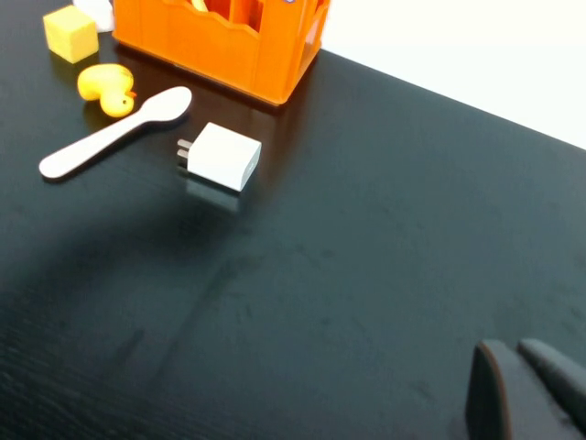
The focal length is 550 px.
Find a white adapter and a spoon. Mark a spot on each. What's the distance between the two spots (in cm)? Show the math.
White adapter: pixel (222, 156), depth ≈ 49.9 cm
Spoon: pixel (163, 107), depth ≈ 55.0 cm
Offset in the image plane ≈ 8.5 cm
Depth offset = 55.0 − 49.9 = 5.1 cm
Total distance = √(offset in the image plane² + depth offset²) = √(8.5² + 5.1²) = 9.9 cm
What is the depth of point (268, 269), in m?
0.464
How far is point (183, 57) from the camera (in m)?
0.598
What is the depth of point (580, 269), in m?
0.542
